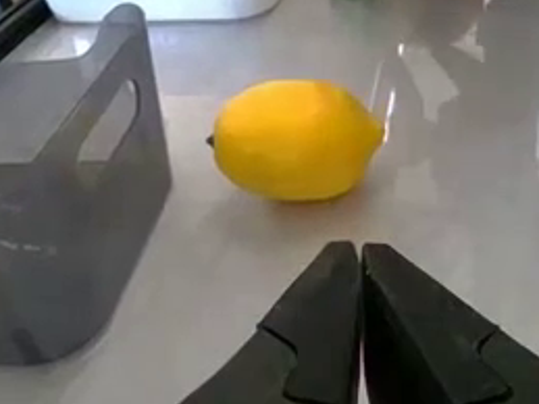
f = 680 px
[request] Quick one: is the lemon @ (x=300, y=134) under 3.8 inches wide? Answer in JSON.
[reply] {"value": true}
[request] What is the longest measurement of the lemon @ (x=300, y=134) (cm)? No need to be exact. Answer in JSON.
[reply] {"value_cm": 7}
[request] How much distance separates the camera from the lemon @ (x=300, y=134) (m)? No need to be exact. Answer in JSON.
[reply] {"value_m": 0.26}
